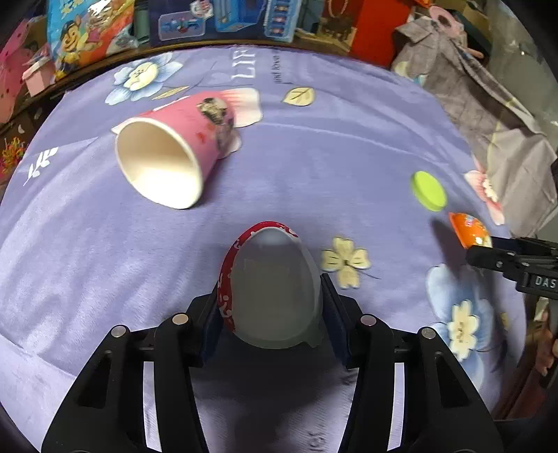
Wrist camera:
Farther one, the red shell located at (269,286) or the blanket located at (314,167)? The blanket.
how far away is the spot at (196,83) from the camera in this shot 26.0 cm.
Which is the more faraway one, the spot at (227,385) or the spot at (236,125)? The spot at (236,125).
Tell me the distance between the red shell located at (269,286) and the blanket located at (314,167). 13.2 cm.
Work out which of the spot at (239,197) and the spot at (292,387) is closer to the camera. The spot at (292,387).
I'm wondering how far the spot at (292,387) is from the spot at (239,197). 13.9 cm.
